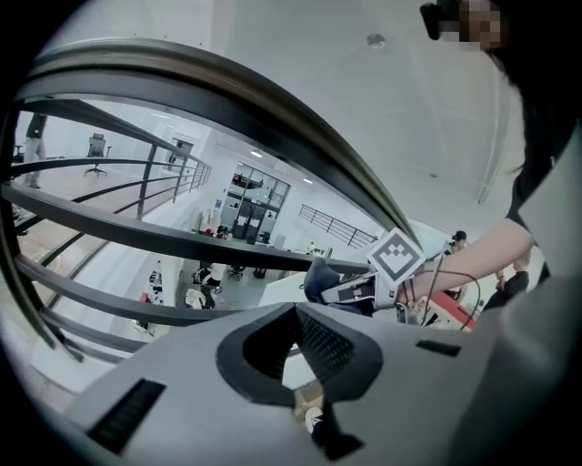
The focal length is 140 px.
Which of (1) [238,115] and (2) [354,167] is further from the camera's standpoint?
(2) [354,167]

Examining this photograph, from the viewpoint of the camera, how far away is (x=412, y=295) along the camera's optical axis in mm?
170

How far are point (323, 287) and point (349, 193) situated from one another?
7.95 inches

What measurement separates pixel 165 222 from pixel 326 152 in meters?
2.068

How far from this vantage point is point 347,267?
39.6 cm

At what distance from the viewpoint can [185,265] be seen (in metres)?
4.550

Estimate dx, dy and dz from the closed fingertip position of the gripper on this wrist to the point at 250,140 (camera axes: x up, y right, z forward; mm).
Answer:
(187, -70, 63)

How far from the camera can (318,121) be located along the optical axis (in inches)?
6.67

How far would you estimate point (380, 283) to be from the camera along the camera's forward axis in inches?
6.91

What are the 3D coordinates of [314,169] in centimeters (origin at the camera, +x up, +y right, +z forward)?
(10.7, 3.6, 21.9)

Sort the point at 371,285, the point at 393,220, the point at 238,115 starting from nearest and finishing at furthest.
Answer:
the point at 238,115 < the point at 371,285 < the point at 393,220

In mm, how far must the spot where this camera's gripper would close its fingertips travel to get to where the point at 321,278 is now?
162

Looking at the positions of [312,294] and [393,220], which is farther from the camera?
[393,220]

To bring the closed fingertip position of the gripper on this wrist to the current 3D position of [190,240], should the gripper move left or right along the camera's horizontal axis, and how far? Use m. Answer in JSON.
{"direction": "left", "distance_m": 0.152}

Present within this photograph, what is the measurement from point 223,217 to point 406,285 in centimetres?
897.3

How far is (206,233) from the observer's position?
7326 mm

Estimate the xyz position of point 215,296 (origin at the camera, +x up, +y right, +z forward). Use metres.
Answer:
(-1.687, -2.078, 3.189)

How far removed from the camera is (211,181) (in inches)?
261.38

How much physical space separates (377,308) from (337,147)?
27.3 centimetres

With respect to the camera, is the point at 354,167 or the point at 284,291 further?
the point at 284,291

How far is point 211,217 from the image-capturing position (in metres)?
7.204

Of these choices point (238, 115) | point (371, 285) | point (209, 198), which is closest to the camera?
point (238, 115)

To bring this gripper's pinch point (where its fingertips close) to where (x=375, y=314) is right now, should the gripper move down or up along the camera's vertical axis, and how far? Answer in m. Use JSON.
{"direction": "down", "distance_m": 0.084}

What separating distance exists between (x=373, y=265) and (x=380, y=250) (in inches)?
0.96

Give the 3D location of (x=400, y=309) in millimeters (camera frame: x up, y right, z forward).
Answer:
(-129, 180, 177)

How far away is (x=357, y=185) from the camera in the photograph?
0.869ft

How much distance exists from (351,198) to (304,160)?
14.8 centimetres
